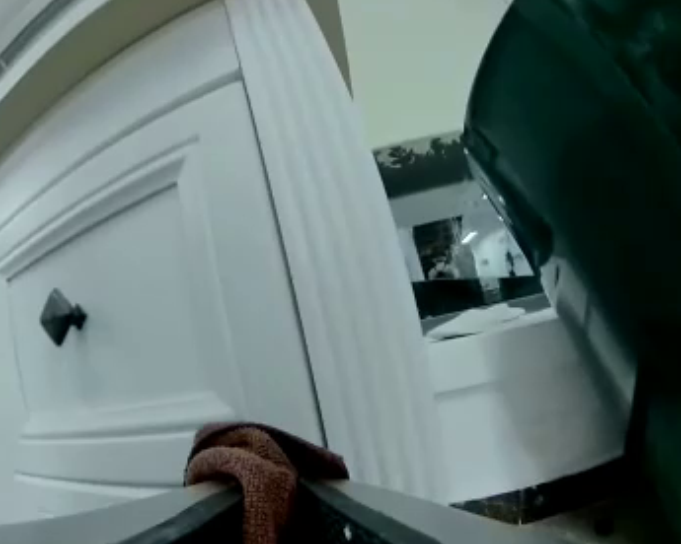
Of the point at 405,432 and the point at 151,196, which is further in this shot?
the point at 151,196

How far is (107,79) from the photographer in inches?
7.07

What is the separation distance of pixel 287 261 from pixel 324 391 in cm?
6.3

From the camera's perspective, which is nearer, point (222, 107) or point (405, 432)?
point (405, 432)

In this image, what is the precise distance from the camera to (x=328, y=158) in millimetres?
144

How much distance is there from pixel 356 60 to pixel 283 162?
0.98 m

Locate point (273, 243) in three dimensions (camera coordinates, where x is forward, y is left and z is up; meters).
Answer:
(0.143, 0.032, 0.014)

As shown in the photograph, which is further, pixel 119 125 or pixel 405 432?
pixel 119 125

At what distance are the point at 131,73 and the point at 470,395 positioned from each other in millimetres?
667

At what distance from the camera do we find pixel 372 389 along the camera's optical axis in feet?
0.41

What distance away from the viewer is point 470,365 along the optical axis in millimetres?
549

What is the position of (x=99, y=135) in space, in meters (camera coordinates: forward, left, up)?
(0.169, 0.166, 0.110)

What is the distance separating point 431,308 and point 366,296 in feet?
3.84

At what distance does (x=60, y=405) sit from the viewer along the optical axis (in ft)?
0.46

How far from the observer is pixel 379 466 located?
0.12m

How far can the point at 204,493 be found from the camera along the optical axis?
69mm

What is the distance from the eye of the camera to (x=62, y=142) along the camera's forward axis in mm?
174

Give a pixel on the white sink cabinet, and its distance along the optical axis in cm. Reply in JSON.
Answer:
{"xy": [151, 326], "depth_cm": 14.4}

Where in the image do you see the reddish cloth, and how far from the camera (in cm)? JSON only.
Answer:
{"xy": [251, 511], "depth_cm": 7.0}
